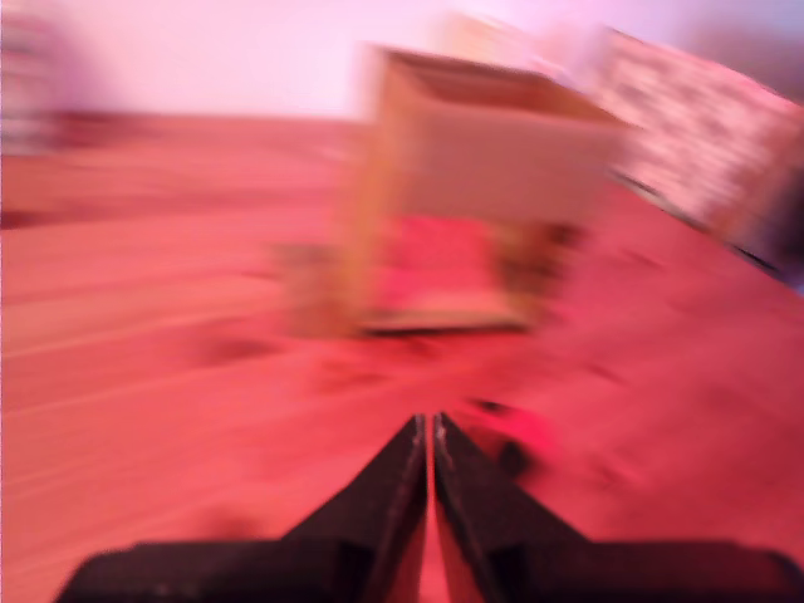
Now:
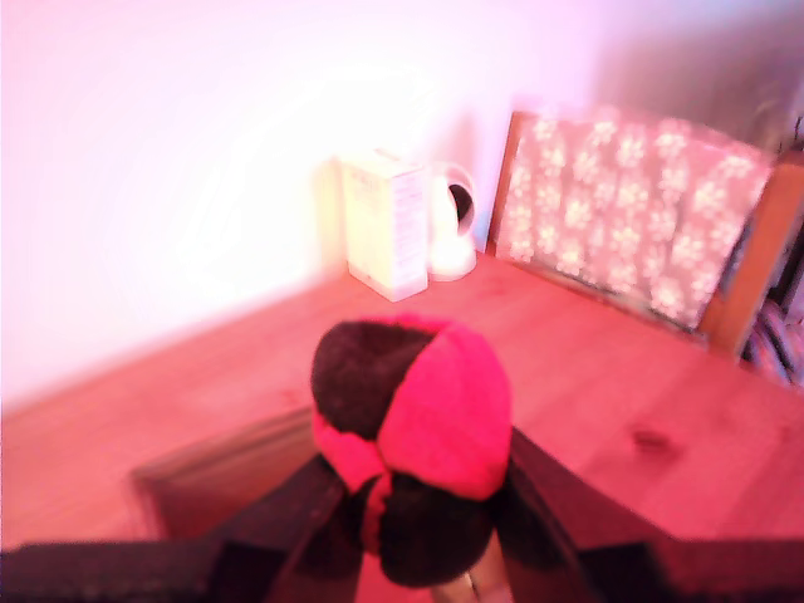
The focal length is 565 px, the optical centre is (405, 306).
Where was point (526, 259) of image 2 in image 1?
hidden
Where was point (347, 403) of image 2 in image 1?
moved
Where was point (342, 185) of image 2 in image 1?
[461, 37]
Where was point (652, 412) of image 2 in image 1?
[656, 252]
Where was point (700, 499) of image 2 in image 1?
[675, 296]
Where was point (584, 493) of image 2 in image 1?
on the gripper
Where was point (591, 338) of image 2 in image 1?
[623, 207]
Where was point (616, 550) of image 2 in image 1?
on the gripper
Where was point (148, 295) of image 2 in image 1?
[298, 64]
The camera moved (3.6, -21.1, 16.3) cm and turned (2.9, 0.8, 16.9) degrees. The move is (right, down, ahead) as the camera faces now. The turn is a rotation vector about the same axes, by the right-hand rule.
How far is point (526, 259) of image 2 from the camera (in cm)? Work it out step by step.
In image 1: hidden, so can't triangulate
Depth by eye: about 82.6 cm
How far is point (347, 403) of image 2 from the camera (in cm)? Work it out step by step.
In image 1: it moved, so can't triangulate
Depth by eye: about 9.4 cm
